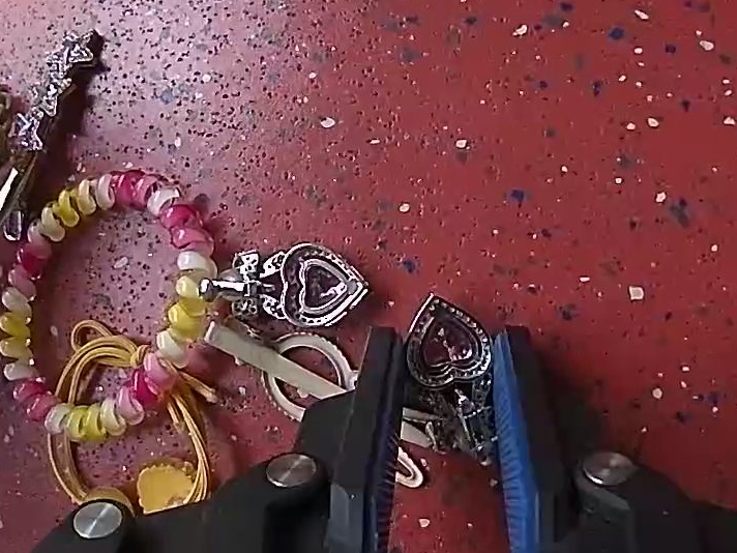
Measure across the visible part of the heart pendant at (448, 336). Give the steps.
Physical span: about 1.8 cm
Edges: (448, 301), (448, 387)
Apparent span = 387 - 301 = 86 px
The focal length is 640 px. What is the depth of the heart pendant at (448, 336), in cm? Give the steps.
Distance from the camera = focal length * physical span / apparent span = 640 * 1.8 / 86 = 13.4 cm
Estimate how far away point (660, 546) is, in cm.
6.1
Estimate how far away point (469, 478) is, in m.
0.126
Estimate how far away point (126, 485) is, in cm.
13.2
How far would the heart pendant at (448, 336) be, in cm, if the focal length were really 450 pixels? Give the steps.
Distance from the camera = focal length * physical span / apparent span = 450 * 1.8 / 86 = 9.4 cm
